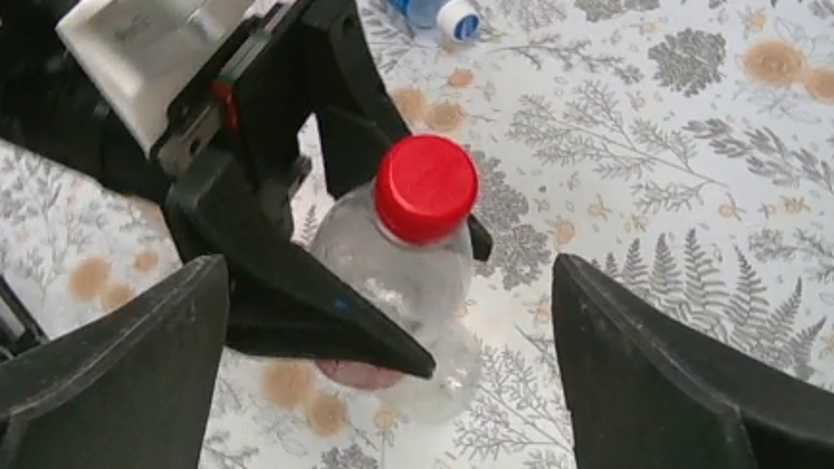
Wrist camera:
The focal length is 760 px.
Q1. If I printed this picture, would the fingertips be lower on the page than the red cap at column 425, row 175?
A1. Yes.

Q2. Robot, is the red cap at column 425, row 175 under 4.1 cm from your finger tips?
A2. No.

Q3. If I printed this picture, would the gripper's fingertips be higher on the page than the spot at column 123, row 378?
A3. Yes.

